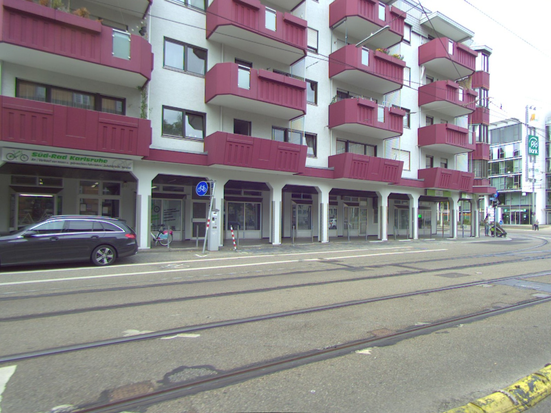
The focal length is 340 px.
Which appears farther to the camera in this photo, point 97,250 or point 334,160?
point 334,160

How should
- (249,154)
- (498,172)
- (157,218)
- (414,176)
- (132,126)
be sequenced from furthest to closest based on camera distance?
(498,172) → (414,176) → (157,218) → (249,154) → (132,126)

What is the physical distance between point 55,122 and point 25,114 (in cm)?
80

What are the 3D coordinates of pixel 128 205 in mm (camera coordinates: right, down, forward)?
(-7381, -41, 16974)

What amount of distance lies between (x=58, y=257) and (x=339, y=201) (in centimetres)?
1893

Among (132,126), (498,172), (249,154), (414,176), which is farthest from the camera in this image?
(498,172)

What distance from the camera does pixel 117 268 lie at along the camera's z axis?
9.08 meters

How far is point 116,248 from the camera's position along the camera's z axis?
1052 centimetres

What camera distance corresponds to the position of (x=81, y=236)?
392 inches

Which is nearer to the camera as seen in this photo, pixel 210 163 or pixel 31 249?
pixel 31 249

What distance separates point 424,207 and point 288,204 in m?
14.7

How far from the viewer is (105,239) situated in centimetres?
1027

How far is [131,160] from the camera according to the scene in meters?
13.4

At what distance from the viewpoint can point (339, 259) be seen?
1139 centimetres

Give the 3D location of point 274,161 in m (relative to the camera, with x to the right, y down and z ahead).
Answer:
(-0.02, -1.99, 15.59)

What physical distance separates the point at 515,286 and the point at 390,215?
21.5m

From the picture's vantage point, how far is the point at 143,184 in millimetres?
13593

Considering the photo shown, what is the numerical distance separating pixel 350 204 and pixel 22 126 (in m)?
20.0

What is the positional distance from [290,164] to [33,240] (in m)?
10.3

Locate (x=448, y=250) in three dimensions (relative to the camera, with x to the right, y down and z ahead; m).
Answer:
(7.32, 1.80, 14.37)

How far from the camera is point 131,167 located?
1338 centimetres

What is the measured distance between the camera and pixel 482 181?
27.1 metres
